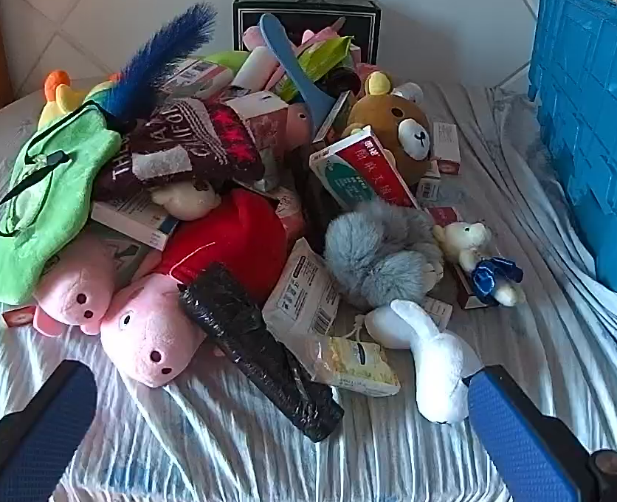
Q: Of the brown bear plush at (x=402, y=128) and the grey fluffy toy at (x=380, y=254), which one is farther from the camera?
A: The brown bear plush is further.
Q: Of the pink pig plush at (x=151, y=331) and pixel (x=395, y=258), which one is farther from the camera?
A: Pixel (x=395, y=258) is further.
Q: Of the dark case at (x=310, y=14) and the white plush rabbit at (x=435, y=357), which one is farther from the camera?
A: The dark case is further.
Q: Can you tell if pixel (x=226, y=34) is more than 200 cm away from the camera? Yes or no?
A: no
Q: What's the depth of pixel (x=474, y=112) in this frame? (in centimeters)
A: Close to 69.4 cm.
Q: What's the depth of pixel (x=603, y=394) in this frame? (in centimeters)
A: 29.2 cm, roughly.
